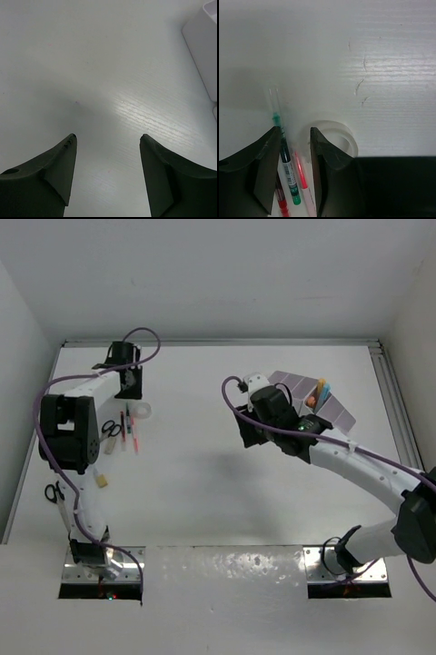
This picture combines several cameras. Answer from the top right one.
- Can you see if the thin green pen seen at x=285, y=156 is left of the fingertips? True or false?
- True.
